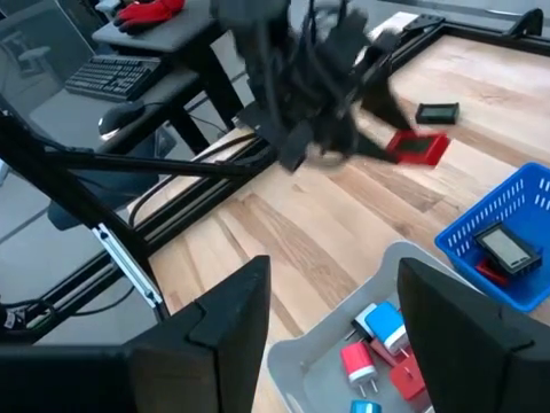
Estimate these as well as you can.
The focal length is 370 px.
What distance separates the surface at (214,101) from the camera?
1076 millimetres.
Find the distance between the surface at (489,369) and the camera.
60 millimetres.
What's the depth to the surface at (274,197)?
634 millimetres.
Depth of the surface at (149,64) from the viewer?
1045 millimetres.
depth from camera for the surface at (151,248)
667 millimetres.
Now find how far the surface at (151,248) is from the surface at (1,340).
266 millimetres.
